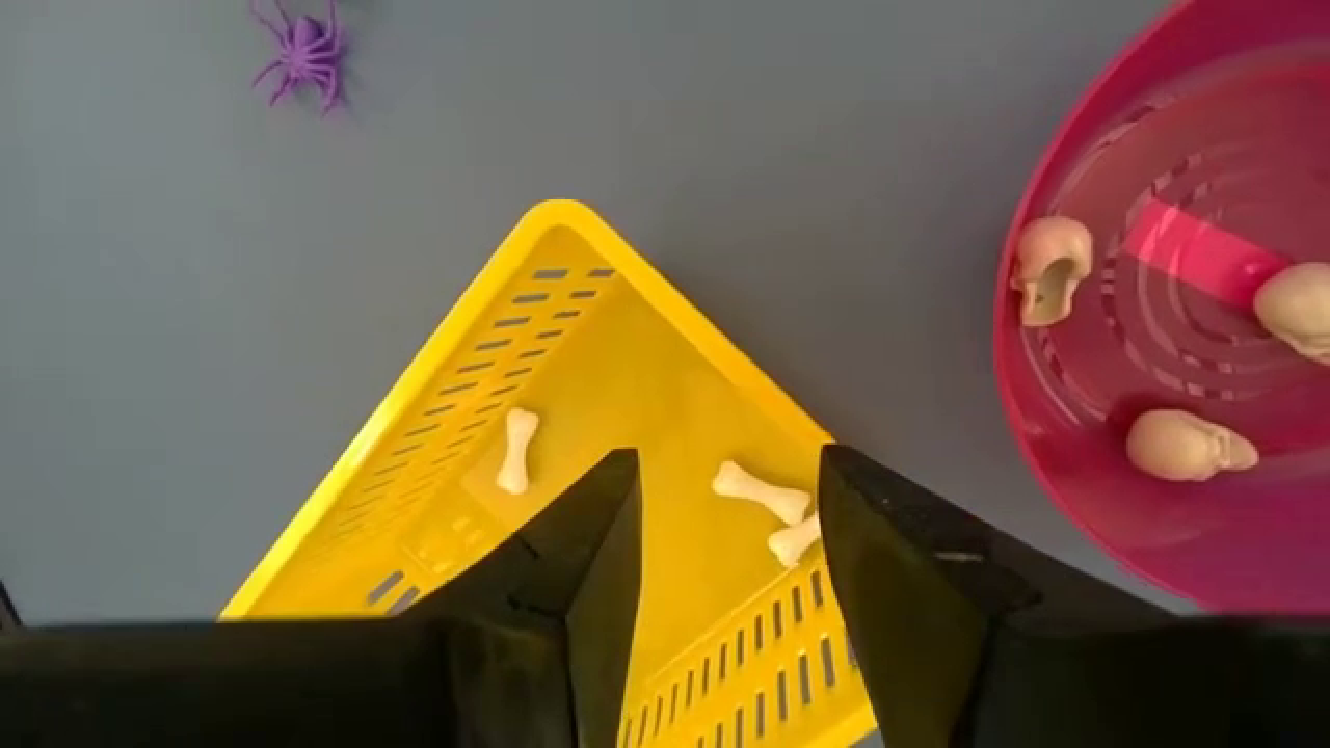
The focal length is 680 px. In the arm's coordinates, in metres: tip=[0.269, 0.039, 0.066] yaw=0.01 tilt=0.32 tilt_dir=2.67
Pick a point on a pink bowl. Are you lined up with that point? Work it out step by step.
Pink bowl: pixel (1185, 165)
Where the gripper would land: (786, 390)
Gap right in the image ≈ 0.082 m
Gap up in the image ≈ 0.053 m
Image right, in the arm's axes = (cos(yaw), sin(yaw)) = (cos(0.01), sin(0.01)) = (1.000, 0.010)
Image up, in the arm's axes = (-sin(yaw), cos(yaw)) = (-0.010, 1.000)
Move = gap right * image right + gap up * image up = 0.082 * (1.000, 0.010) + 0.053 * (-0.010, 1.000) = (0.081, 0.054) m
Goal = tip + move = (0.269, 0.039) + (0.081, 0.054) = (0.350, 0.093) m
Distance to move = sqrt(0.081^2 + 0.054^2) = 0.097 m
Lined up (within 0.02 m)? 0.097 >= 0.02, so no
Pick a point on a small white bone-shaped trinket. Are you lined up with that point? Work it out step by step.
Small white bone-shaped trinket: pixel (792, 541)
Where the gripper would land: (786, 390)
Gap right in the image ≈ 0.004 m
Gap up in the image ≈ -0.040 m
Image right, in the arm's axes = (cos(yaw), sin(yaw)) = (cos(0.01), sin(0.01)) = (1.000, 0.010)
Image up, in the arm's axes = (-sin(yaw), cos(yaw)) = (-0.010, 1.000)
Move = gap right * image right + gap up * image up = 0.004 * (1.000, 0.010) + (-0.040) * (-0.010, 1.000) = (0.004, -0.040) m
Goal = tip + move = (0.269, 0.039) + (0.004, -0.040) = (0.273, -0.001) m
Distance to move = sqrt(0.004^2 + (-0.040)^2) = 0.040 m
Lined up (within 0.02 m)? 0.040 >= 0.02, so no
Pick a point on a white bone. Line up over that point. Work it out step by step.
White bone: pixel (736, 485)
Where the gripper would land: (786, 390)
Gap right in the image ≈ -0.011 m
Gap up in the image ≈ -0.026 m
Image right, in the arm's axes = (cos(yaw), sin(yaw)) = (cos(0.01), sin(0.01)) = (1.000, 0.010)
Image up, in the arm's axes = (-sin(yaw), cos(yaw)) = (-0.010, 1.000)
Move = gap right * image right + gap up * image up = -0.011 * (1.000, 0.010) + (-0.026) * (-0.010, 1.000) = (-0.011, -0.026) m
Goal = tip + move = (0.269, 0.039) + (-0.011, -0.026) = (0.258, 0.013) m
Distance to move = sqrt((-0.011)^2 + (-0.026)^2) = 0.028 m
Lined up before the move (within 0.02 m)? 0.028 >= 0.02, so no
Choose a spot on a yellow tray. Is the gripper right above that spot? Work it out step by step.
Yellow tray: pixel (570, 339)
Where the gripper would land: (786, 390)
Gap right in the image ≈ -0.057 m
Gap up in the image ≈ 0.011 m
Image right, in the arm's axes = (cos(yaw), sin(yaw)) = (cos(0.01), sin(0.01)) = (1.000, 0.010)
Image up, in the arm's axes = (-sin(yaw), cos(yaw)) = (-0.010, 1.000)
Move = gap right * image right + gap up * image up = -0.057 * (1.000, 0.010) + 0.011 * (-0.010, 1.000) = (-0.057, 0.010) m
Goal = tip + move = (0.269, 0.039) + (-0.057, 0.010) = (0.212, 0.049) m
Distance to move = sqrt((-0.057)^2 + 0.010^2) = 0.058 m
Lined up (within 0.02 m)? 0.058 >= 0.02, so no
